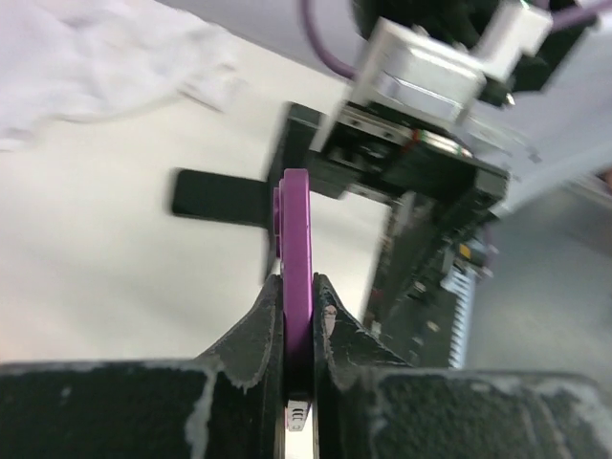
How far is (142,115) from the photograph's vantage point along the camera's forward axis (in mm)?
592

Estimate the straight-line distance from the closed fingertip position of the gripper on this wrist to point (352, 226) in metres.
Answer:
0.458

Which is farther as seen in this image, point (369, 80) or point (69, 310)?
point (69, 310)

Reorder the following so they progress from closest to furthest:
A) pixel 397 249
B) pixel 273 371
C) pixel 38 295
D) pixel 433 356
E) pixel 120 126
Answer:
pixel 273 371
pixel 397 249
pixel 38 295
pixel 433 356
pixel 120 126

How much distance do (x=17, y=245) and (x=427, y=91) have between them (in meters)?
0.489

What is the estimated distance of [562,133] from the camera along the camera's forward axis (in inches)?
17.00

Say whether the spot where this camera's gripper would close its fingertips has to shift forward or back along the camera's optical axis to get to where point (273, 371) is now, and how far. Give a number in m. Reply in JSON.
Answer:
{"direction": "back", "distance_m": 0.083}

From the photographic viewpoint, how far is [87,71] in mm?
558

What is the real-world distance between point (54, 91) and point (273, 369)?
2.066 ft

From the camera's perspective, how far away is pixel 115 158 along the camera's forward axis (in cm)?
55.2

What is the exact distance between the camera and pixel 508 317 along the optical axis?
1.947 feet

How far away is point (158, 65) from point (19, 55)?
180 mm

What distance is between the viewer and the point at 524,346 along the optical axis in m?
0.579

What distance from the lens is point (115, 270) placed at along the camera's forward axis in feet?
1.597

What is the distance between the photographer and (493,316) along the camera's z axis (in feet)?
1.930

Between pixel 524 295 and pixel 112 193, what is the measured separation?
1.978 ft

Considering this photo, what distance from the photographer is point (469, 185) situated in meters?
0.240

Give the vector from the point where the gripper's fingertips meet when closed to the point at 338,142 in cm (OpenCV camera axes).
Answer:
(2.2, -7.3, 10.8)

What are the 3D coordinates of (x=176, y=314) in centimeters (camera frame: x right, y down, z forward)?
(-15.2, 9.9, 48.2)

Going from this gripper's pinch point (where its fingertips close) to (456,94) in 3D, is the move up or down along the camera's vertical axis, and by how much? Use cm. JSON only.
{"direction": "up", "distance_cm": 7.8}

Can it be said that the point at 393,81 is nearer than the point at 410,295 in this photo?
Yes

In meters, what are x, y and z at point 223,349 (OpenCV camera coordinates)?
(-0.016, 0.024, 0.081)

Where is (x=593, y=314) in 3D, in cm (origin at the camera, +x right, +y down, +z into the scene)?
(44.6, 13.2, 63.6)

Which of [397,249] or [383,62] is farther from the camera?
[397,249]

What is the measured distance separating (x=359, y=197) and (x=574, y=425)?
60.2 cm

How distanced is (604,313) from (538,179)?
34.9 centimetres

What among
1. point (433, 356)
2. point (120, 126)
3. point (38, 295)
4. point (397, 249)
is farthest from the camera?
point (120, 126)
